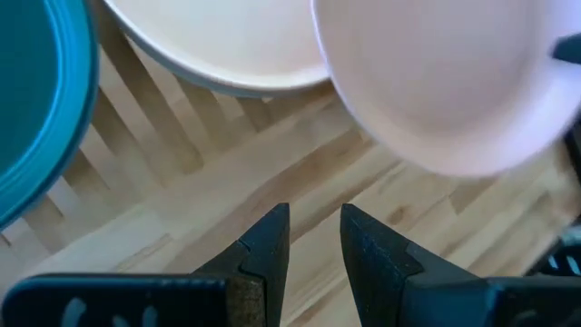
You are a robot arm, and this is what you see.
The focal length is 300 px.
Along the approach direction, how far must the gripper still advance to reach the blue plate at (49, 63)? (in centimeters)
5
In tool terms, how much left/right and up/down until the tool tip points at the blue plate at (49, 63)? (in centimeters) Count right and up as positive.
[-12, 5]
